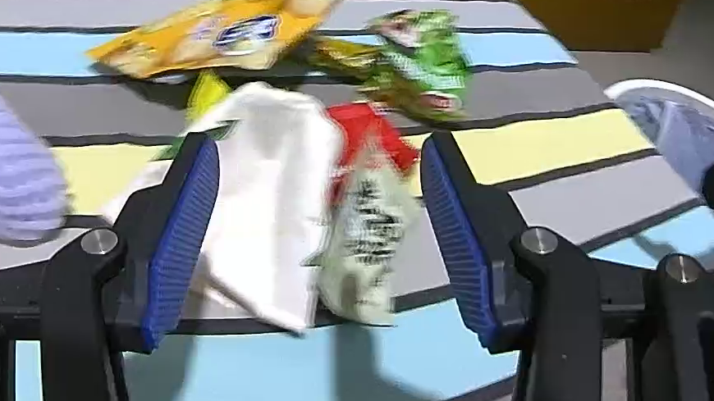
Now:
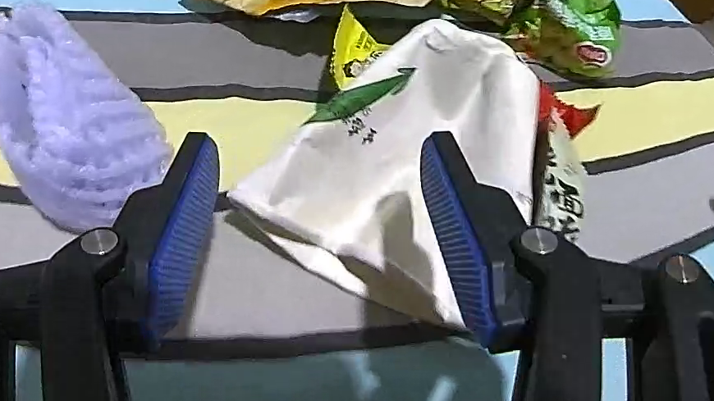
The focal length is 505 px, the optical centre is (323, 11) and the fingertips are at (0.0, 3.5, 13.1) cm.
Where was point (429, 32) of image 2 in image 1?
[248, 92]
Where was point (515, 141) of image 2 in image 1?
[311, 183]
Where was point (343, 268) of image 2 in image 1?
[210, 287]
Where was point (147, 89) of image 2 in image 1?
[58, 137]
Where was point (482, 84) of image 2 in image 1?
[290, 134]
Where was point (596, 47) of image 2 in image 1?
[440, 96]
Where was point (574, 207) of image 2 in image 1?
[393, 233]
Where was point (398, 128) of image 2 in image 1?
[228, 168]
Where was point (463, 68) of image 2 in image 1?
[273, 122]
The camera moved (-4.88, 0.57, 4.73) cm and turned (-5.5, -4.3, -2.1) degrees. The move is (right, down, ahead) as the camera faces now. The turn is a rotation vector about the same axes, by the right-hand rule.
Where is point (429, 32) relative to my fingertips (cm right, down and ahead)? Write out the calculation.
In image 1: (248, 92)
Lens distortion: small
Corrected for the turn = (248, 92) rotated by (5.5, 4.3, 2.1) degrees = (285, 40)
Shift in x = 285 − 429 = -144 px
Pixels from centre = 285 − 323 = -38 px
Depth = (focal length × move right − pixels from centre × move ahead) / shift = (505 × (-4.88) − (-38) × 4.73) / (-144) = (-2464.4 − (-179.74)) / (-144) = -2284.66 / (-144) = 15.9 cm
Right of the camera = (x − centre x) × depth / focal length = (429 − 323) × 15.9 / 505 = 3.3 cm
Down from the camera = (y − centre y) × depth / focal length = (32 − 11) × 15.9 / 505 = 0.7 cm
Offset = (right, down, depth) − fingertips = (3.3, 0.7, 15.9) − (0.0, 3.5, 13.1) = (3.3, -2.8, 2.8) cm
Between the fingers? no
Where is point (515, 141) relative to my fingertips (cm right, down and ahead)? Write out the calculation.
In image 1: (311, 183)
Lens distortion: too large to triangulate
Depth by eye ≈ 13.8 cm
Right of the camera ≈ 5.7 cm
Down from the camera ≈ 3.8 cm
Offset = (right, down, depth) − fingertips = (5.7, 3.8, 13.8) − (0.0, 3.5, 13.1) = (5.7, 0.3, 0.7) cm
Between the fingers? no
